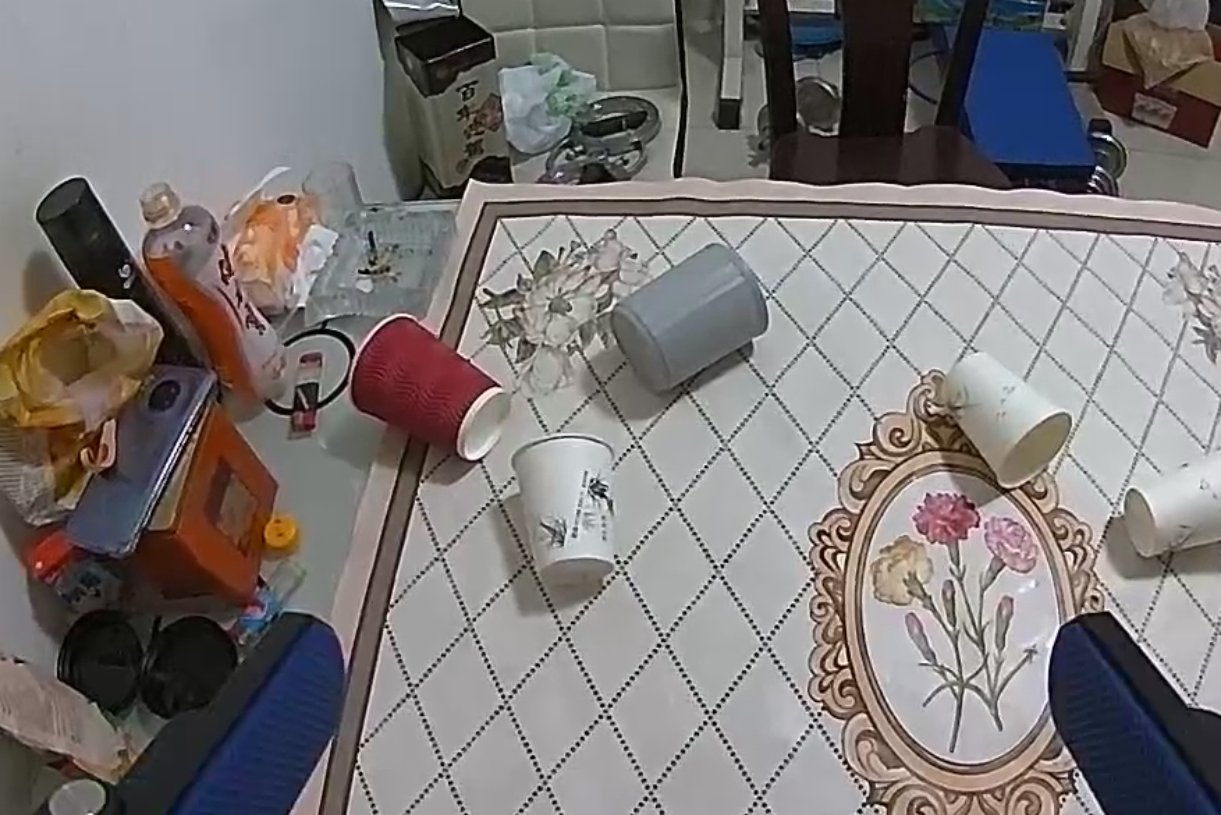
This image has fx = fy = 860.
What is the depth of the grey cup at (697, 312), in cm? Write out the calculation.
True size ≈ 11.7 cm
Edge pixels: (625, 357), (754, 278)
Size in the image = √((754 - 625)² + (357 - 278)²) = 151 px
Depth = focal length × true size / size in the image = 860 × 11.7 / 151 = 66.6 cm
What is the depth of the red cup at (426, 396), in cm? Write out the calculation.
True size ≈ 7.2 cm
Edge pixels: (409, 433), (451, 348)
Size in the image = √((451 - 409)² + (433 - 348)²) = 95 px
Depth = focal length × true size / size in the image = 860 × 7.2 / 95 = 65.2 cm
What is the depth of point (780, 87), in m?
1.38
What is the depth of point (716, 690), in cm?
53.2
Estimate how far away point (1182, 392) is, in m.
0.66
